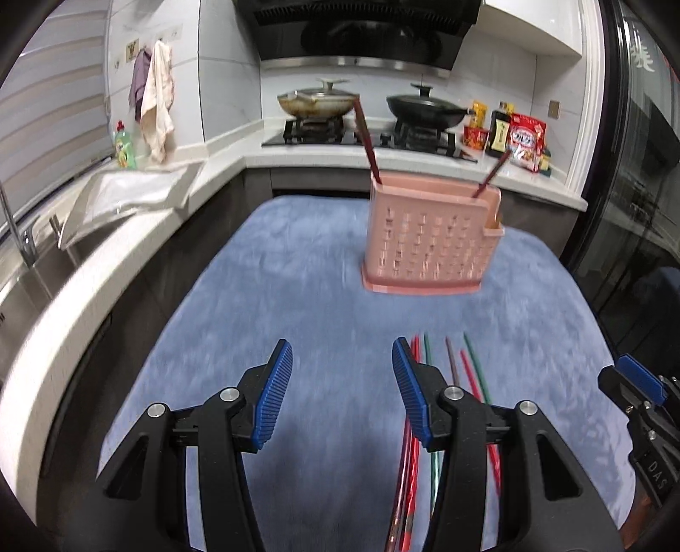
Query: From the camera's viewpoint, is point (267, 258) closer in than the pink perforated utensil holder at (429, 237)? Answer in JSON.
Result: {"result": false}
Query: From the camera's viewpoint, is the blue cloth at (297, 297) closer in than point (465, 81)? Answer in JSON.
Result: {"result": true}
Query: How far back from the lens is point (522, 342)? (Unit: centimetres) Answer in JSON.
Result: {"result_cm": 28.8}
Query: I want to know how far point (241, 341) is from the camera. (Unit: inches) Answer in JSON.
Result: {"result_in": 11.1}
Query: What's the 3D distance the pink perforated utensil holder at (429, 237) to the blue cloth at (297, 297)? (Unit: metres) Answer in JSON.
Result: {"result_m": 0.185}
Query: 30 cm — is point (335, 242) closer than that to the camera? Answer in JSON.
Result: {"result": false}
